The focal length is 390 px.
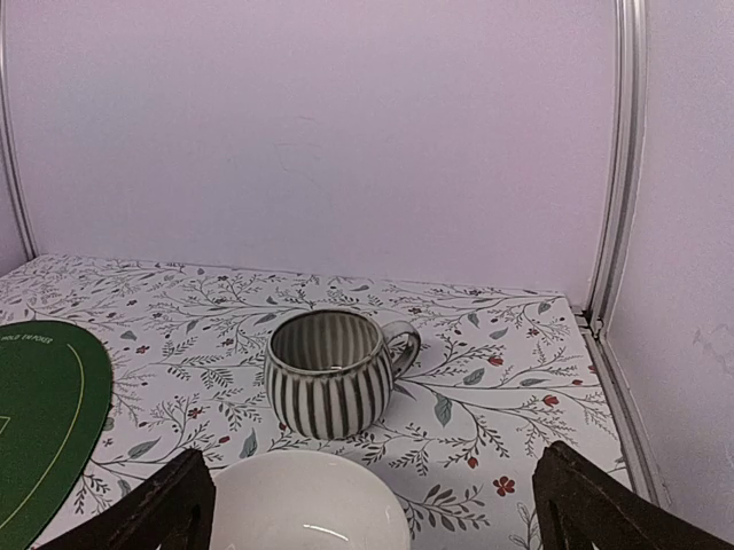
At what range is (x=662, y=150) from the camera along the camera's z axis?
0.313m

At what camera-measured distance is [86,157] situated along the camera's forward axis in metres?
0.588

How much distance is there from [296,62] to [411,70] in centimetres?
14.9

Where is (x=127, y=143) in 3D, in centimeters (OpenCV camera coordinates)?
(-41.1, -22.0, 55.6)

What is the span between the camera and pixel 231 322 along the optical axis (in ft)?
1.484

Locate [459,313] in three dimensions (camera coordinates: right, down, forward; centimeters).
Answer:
(10.8, 4.9, 45.9)

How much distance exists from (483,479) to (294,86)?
482mm

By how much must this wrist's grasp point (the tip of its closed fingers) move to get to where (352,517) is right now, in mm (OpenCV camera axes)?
(-10, 76, 85)

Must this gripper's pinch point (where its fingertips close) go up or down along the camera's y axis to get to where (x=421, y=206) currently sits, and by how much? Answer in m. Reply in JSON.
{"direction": "up", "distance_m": 0.137}

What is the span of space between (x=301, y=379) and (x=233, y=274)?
0.373 meters

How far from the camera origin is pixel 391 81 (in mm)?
436

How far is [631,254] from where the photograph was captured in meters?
0.400

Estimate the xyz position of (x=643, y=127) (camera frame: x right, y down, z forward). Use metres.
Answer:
(0.314, -0.166, 0.350)

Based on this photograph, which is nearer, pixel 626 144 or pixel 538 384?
pixel 538 384

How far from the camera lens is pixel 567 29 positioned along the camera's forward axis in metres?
0.356

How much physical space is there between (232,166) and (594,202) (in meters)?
0.498

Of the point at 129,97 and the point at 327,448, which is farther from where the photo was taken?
the point at 129,97

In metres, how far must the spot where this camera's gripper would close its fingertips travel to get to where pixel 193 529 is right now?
0.051

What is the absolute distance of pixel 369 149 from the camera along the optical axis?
0.478m

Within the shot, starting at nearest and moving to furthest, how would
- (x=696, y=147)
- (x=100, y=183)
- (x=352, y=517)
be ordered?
(x=352, y=517) < (x=696, y=147) < (x=100, y=183)

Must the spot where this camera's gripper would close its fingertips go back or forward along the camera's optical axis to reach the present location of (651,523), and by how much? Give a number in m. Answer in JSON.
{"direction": "back", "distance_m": 0.044}

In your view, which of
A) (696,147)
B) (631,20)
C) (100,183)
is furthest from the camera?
(100,183)

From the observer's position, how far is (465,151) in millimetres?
452

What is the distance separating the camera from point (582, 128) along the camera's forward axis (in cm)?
40.2

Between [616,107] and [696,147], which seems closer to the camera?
[696,147]

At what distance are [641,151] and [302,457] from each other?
0.457 meters

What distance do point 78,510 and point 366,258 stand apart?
1.480ft
